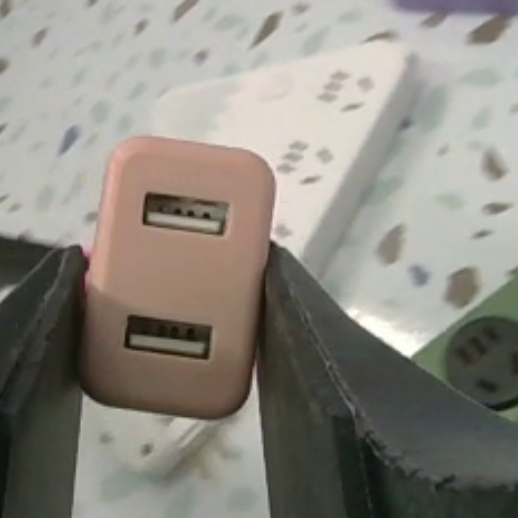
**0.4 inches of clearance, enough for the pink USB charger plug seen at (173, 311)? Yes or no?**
no

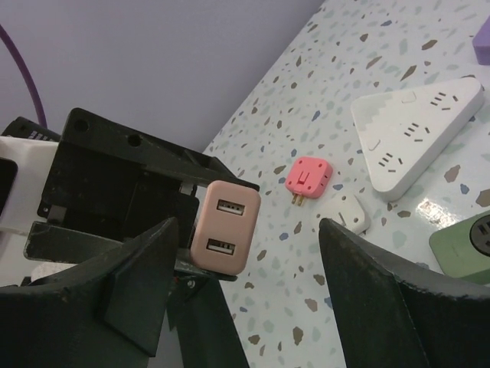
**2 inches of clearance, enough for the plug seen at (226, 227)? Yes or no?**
yes

